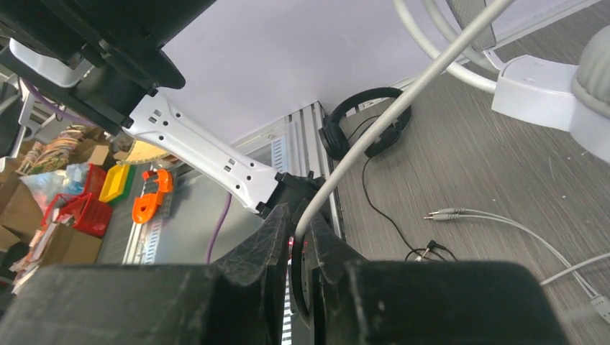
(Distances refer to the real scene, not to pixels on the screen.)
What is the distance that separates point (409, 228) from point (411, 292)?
1.486 feet

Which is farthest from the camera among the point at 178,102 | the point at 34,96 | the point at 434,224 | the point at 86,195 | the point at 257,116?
the point at 86,195

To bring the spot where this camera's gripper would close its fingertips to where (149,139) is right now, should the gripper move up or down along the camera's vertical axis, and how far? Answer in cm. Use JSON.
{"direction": "up", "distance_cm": 6.2}

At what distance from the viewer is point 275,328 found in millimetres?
94

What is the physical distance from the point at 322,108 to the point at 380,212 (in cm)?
32.6

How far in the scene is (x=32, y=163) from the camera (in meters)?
2.719

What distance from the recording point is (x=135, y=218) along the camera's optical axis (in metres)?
0.797

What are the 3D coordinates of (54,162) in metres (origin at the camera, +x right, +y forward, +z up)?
(-2.199, 2.740, 0.127)

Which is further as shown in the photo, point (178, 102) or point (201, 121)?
point (201, 121)

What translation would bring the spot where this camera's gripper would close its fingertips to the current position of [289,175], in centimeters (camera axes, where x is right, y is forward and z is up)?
(-1.3, 27.4, 1.9)

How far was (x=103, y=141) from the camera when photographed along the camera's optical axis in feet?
9.596

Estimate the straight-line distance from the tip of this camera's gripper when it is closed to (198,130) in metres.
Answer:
0.280

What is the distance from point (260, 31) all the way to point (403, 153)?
1.122 ft

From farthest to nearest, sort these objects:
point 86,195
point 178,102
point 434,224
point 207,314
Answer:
1. point 86,195
2. point 178,102
3. point 434,224
4. point 207,314

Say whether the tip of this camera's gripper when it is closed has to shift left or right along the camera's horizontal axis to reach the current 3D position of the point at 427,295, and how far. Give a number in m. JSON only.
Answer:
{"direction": "right", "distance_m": 0.016}

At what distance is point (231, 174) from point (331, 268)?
0.337 metres

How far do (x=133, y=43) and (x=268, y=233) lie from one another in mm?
76

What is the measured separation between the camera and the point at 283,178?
1.375 ft

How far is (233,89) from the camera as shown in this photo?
67.3cm

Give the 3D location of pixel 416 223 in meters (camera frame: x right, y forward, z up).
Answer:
(0.168, 0.455, -0.070)

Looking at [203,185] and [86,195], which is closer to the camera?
[203,185]

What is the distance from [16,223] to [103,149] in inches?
33.75

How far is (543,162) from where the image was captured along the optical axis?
407mm

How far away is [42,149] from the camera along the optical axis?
9.420ft

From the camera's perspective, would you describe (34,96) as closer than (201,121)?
Yes

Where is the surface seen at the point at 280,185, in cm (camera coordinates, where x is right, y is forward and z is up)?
(-2.7, 42.1, -1.2)

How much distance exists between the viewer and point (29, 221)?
2.466m
